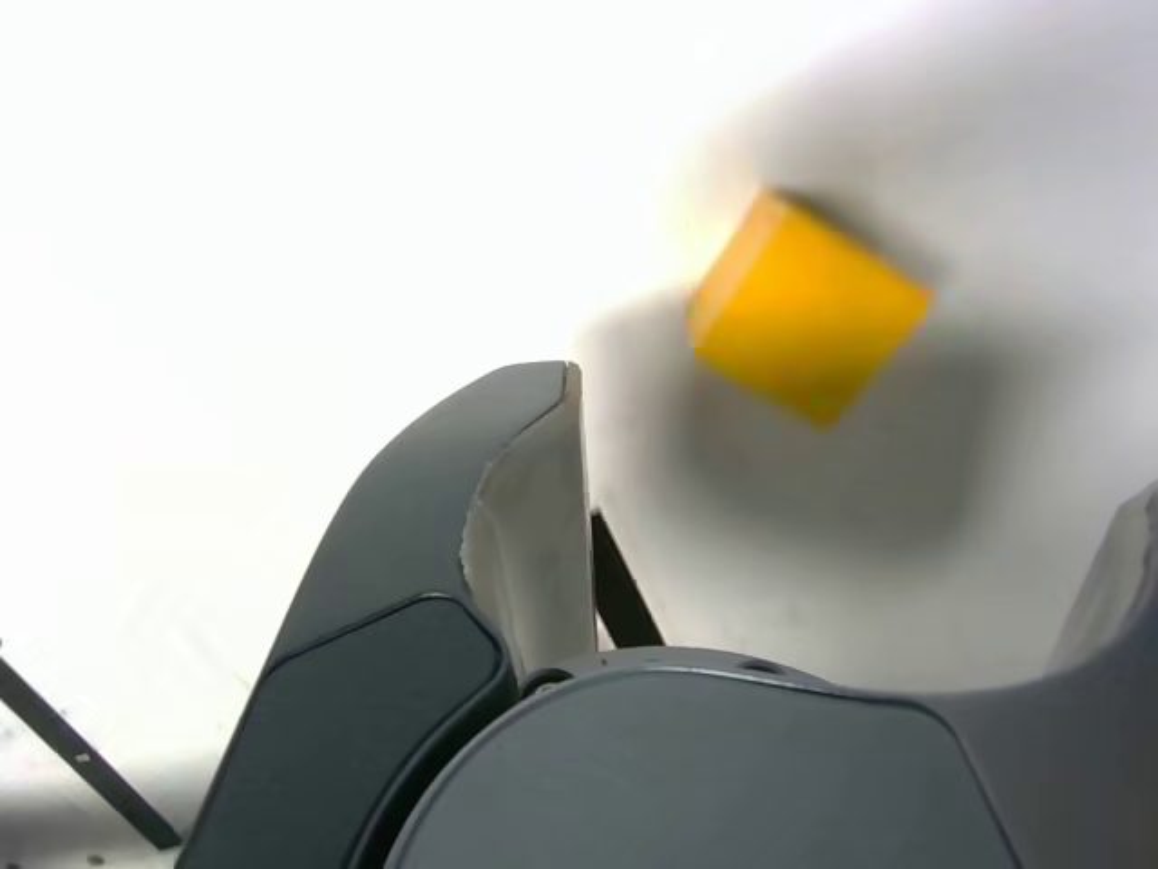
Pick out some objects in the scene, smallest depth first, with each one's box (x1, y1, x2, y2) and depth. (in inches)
- yellow cube: [689, 194, 930, 425]; 6.4 in
- black metal strip: [592, 512, 664, 648]; 10.1 in
- black metal strip: [0, 657, 181, 849]; 12.4 in

